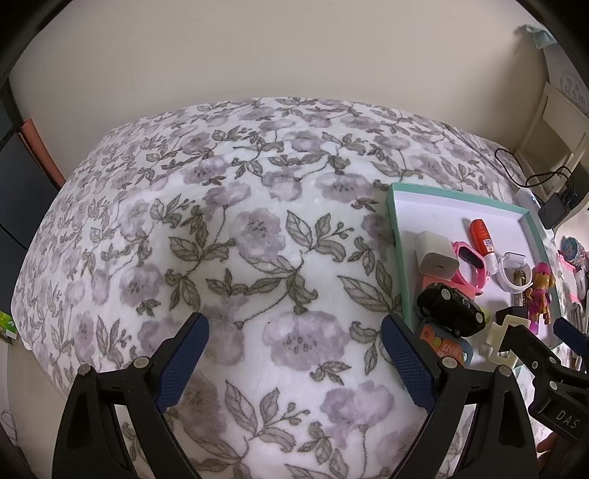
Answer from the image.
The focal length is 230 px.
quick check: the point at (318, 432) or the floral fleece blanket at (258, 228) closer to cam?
the point at (318, 432)
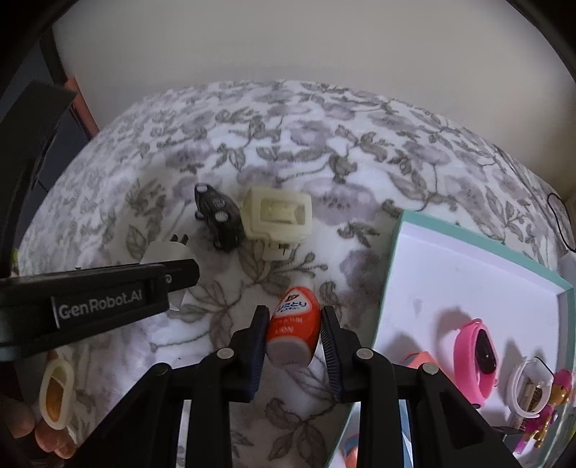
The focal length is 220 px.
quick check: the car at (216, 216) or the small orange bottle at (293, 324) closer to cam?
the small orange bottle
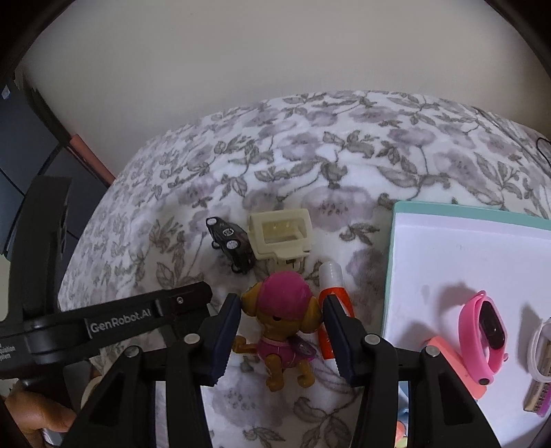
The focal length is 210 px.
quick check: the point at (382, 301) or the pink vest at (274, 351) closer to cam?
the pink vest at (274, 351)
